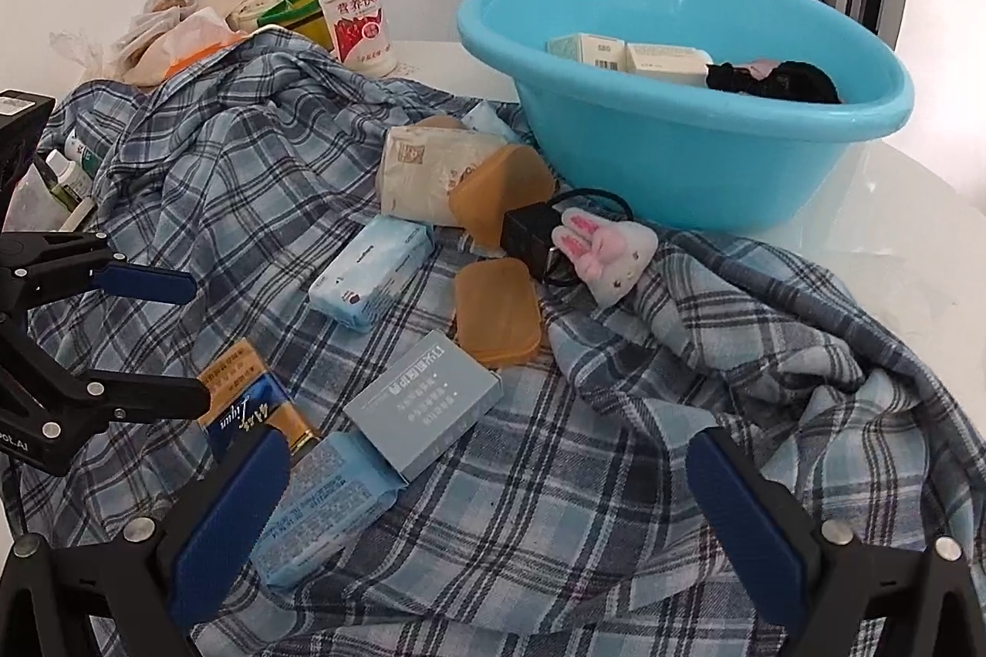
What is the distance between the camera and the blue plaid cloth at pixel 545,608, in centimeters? 15.4 cm
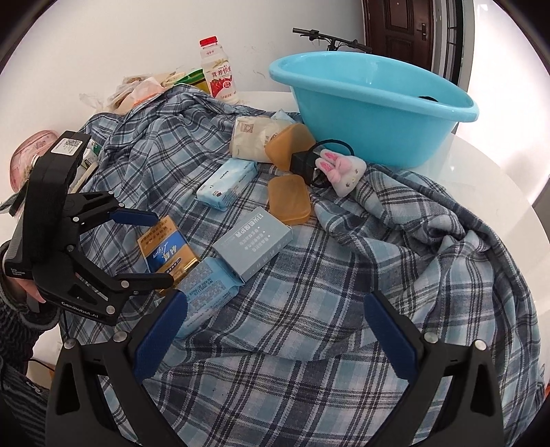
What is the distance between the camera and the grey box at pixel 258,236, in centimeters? 19.3 cm
